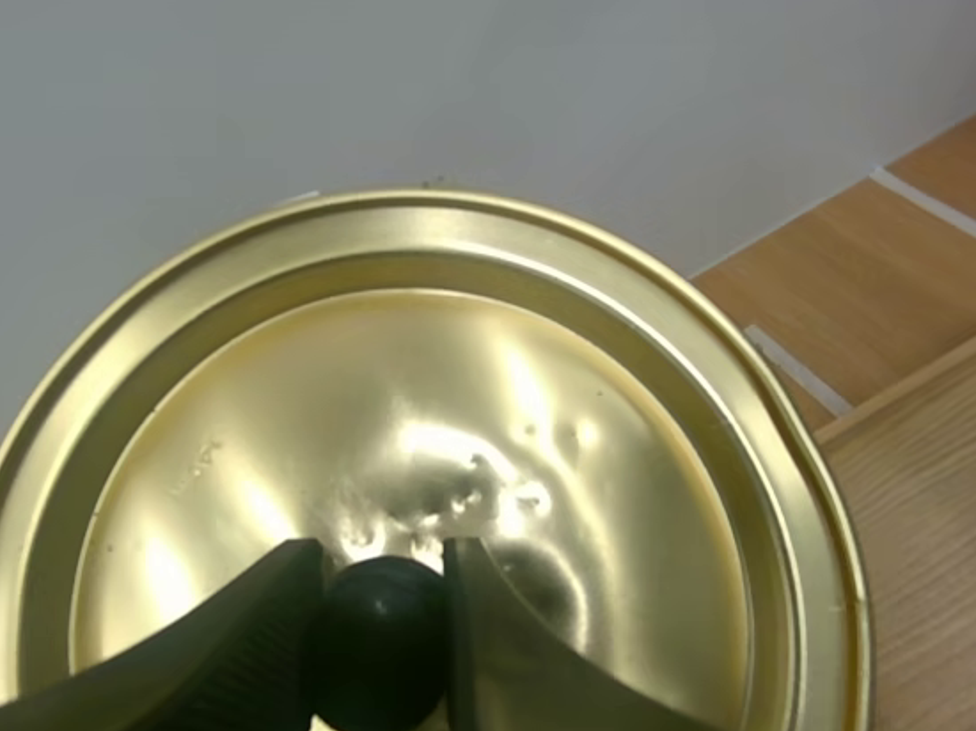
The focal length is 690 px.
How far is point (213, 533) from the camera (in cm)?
14.4
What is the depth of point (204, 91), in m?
0.261
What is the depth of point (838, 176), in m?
0.487
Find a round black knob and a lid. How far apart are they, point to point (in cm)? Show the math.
Round black knob: pixel (375, 648), depth ≈ 11.1 cm
Lid: pixel (375, 373), depth ≈ 14.9 cm
Gap in the image plane ≈ 4.6 cm
Depth gap = 14.9 - 11.1 = 3.8 cm
Distance = sqrt(gap in the image plane^2 + depth gap^2) = sqrt(4.6^2 + 3.8^2) = 6.0 cm
